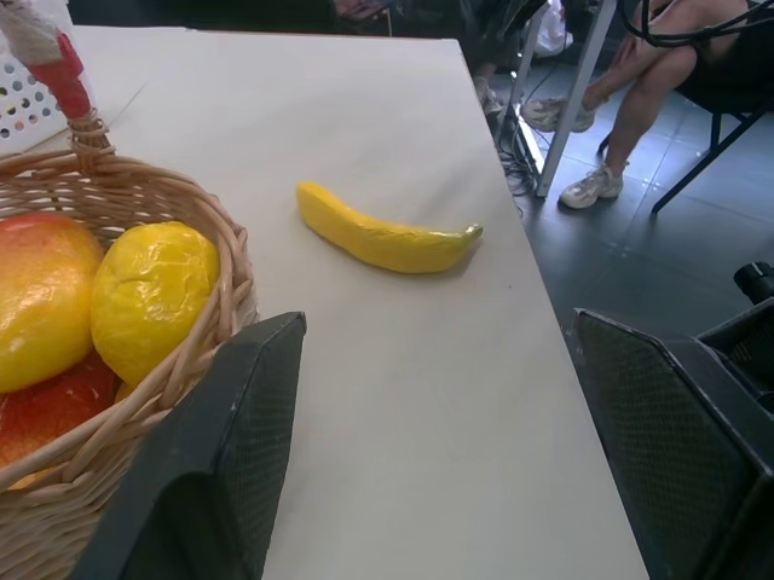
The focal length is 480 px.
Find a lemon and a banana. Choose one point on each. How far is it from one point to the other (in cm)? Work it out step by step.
Lemon: at (150, 297), depth ≈ 18.7 cm
Banana: at (380, 236), depth ≈ 32.4 cm
Difference across the image ≈ 9.7 cm
Depth difference = 32.4 - 18.7 = 13.7 cm
Distance = √(difference across the image² + depth difference²) = √(9.7² + 13.7²) = 16.8 cm
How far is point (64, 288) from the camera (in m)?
0.191
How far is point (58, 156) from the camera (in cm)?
24.5
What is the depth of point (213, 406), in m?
0.064
